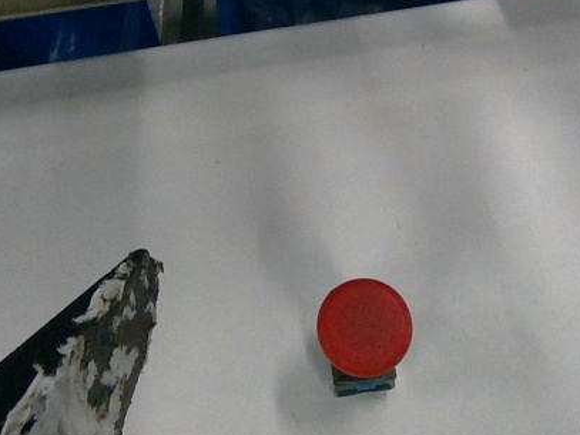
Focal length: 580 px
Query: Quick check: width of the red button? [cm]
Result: 3.8 cm
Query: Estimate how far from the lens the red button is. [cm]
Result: 22.6 cm
